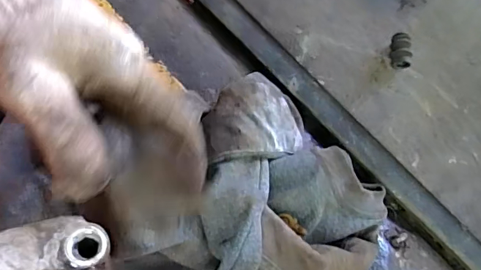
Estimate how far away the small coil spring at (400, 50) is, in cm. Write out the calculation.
Edge pixels: (401, 32), (400, 68)
Real size ≈ 4.2 cm
Size in pixels = √((401 - 400)² + (68 - 32)²) = 36 px
Focal length ≈ 450 px
Distance from the camera = focal length · real size / size in pixels = 450 · 4.2 / 36 = 52.5 cm
